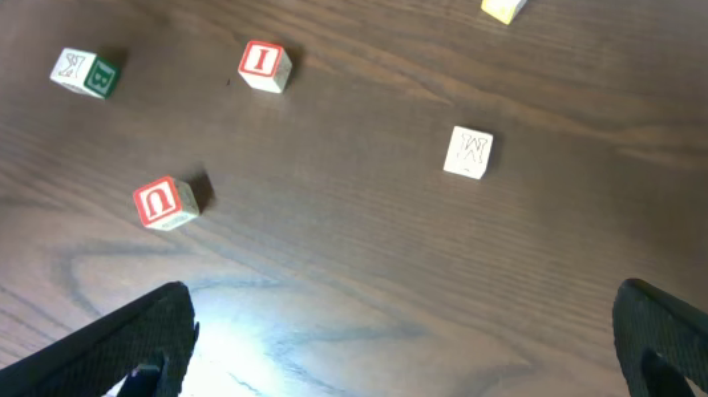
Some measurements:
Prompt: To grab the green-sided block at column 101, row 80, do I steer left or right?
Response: Left, judging by the image.

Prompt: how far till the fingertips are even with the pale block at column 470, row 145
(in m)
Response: Approx. 0.228 m.

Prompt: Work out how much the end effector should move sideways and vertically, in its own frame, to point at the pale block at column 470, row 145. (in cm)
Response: The alignment correction needed for the pale block at column 470, row 145 in the gripper's own frame is 5.4 cm to the right and 5.7 cm down.

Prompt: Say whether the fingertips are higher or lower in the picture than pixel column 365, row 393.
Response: The fingertips are higher in the picture.

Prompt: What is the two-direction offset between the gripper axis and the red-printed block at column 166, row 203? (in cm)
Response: Move the gripper 17.3 cm to the left and 9.4 cm down.

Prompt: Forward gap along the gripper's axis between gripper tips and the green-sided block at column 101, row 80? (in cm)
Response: 28.8 cm.

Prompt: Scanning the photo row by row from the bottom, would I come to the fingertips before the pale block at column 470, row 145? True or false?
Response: True.

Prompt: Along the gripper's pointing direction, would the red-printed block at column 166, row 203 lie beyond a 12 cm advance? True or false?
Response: true

